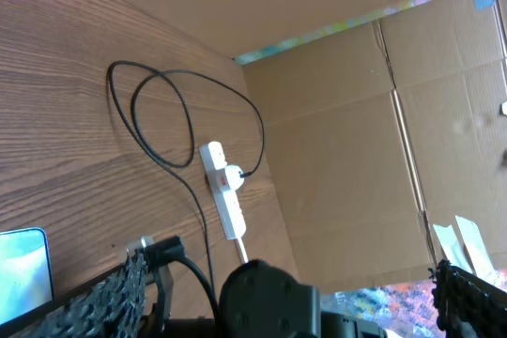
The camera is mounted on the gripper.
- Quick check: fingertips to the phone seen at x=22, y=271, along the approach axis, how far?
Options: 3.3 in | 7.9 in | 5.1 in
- 5.1 in
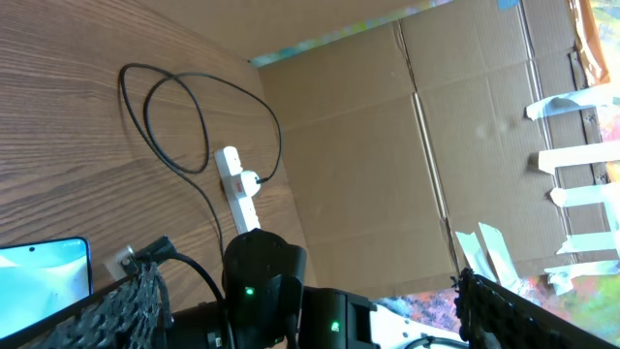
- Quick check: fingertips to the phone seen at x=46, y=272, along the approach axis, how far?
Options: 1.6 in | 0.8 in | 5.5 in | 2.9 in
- 5.5 in
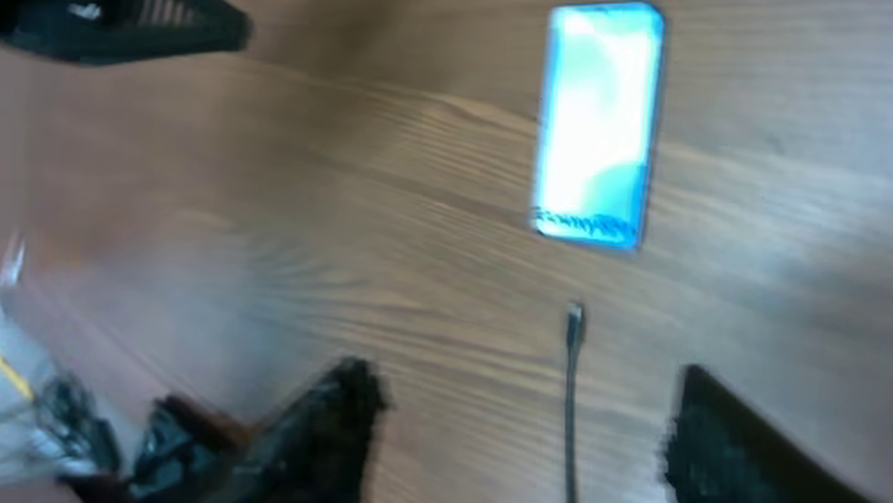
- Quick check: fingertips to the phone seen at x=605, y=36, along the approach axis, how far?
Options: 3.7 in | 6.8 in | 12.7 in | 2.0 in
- 12.7 in
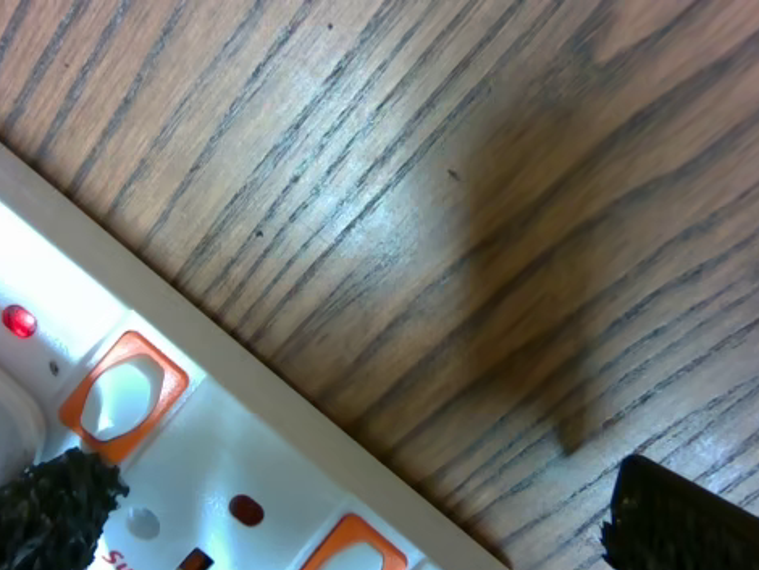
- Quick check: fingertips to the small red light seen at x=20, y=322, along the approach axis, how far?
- 0.5 in
